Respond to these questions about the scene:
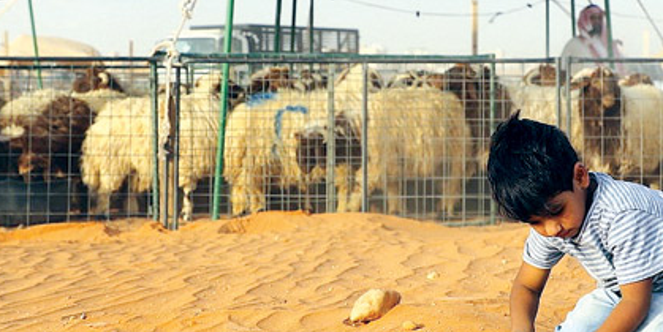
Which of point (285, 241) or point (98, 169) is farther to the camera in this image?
point (98, 169)

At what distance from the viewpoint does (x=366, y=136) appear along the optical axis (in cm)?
967

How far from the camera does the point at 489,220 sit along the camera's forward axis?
1020 cm

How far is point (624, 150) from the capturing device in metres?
10.6

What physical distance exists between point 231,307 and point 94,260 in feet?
7.94

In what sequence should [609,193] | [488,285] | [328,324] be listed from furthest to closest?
[488,285] → [328,324] → [609,193]

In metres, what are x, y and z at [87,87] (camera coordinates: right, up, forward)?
(-3.28, 1.06, 13.15)

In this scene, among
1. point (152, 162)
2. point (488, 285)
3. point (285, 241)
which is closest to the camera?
point (488, 285)

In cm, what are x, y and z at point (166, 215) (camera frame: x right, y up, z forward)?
(-163, -49, 963)

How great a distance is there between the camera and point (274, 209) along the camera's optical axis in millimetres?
10738

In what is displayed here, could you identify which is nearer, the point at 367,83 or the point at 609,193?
the point at 609,193

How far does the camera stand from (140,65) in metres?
9.96

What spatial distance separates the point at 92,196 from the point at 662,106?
266 inches

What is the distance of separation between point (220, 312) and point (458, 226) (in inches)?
214

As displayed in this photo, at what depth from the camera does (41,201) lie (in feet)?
35.1

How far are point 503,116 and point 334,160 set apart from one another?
6.74 feet

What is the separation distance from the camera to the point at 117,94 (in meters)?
13.0

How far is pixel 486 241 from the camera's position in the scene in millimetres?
7712

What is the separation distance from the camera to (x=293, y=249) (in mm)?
7636

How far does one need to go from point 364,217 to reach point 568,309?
14.5ft

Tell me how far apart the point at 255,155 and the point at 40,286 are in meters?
4.63

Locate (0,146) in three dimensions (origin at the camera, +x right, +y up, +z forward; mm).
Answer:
(-3774, 228, 11201)
